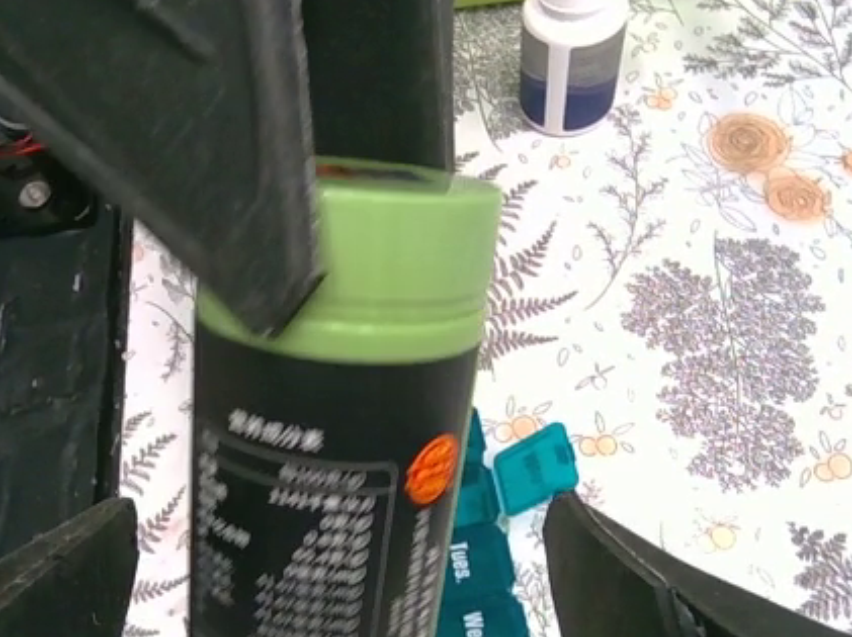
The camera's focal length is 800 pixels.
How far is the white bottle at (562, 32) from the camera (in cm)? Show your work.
Real size ≈ 4.8 cm
Edges: (524, 31), (625, 35)
Apparent size = √((625 - 524)² + (35 - 31)²) = 101 px
Distance = focal length · real size / apparent size = 800 · 4.8 / 101 = 38.0 cm
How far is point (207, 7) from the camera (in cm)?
9.8
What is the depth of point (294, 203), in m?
0.100
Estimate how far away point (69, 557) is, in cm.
11.4
